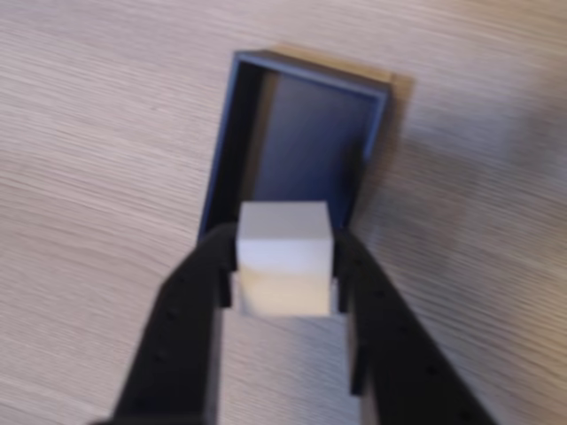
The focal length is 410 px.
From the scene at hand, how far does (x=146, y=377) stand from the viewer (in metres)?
0.068

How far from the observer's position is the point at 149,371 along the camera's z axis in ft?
0.227

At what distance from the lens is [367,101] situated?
0.436 ft

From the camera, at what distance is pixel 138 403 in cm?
6.2
